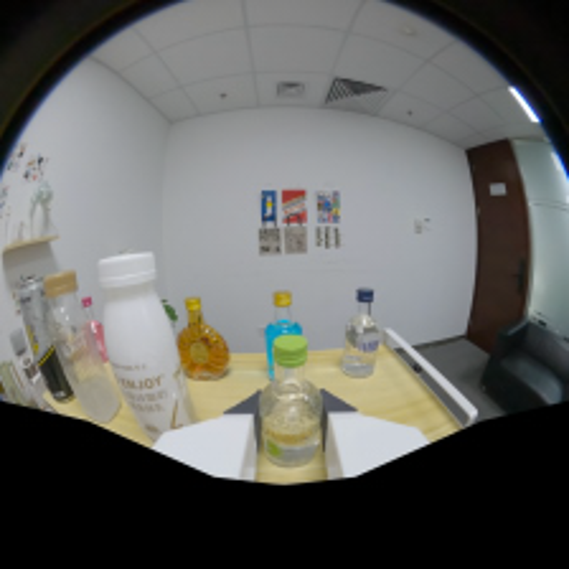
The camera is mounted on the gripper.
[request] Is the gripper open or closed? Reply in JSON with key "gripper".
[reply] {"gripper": "open"}
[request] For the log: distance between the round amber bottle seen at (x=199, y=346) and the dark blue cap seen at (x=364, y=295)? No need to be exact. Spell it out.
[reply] One hundred eighty-two millimetres
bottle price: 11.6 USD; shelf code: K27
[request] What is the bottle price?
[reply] The bottle price is 11.6 USD.
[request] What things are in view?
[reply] There are several bottles on a table, posters on a white wall, a brown door, a dark armchair and a small wall shelf.
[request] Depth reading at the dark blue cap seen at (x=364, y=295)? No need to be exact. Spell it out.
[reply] Two hundred eighteen millimetres
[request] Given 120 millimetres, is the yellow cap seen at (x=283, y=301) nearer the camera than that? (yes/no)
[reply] No
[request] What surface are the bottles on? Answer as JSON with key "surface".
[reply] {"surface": "light wooden table"}
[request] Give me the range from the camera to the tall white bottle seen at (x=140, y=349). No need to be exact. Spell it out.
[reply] One hundred two millimetres
